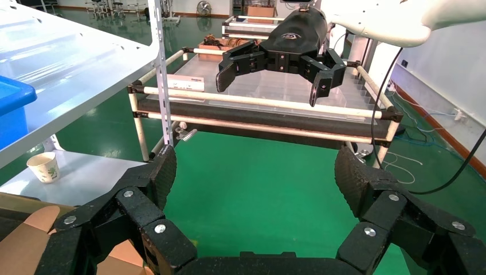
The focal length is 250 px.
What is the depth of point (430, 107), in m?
2.592
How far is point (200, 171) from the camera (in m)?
0.673
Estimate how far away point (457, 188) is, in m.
1.853
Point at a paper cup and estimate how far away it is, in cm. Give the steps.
Location: (43, 162)
Edges: (39, 154), (46, 183)
Size in the image = sqrt((46 - 39)^2 + (183 - 154)^2) = 30 px
True size ≈ 9.6 cm
Distance = focal length * true size / size in the image = 250 * 9.6 / 30 = 80.0 cm
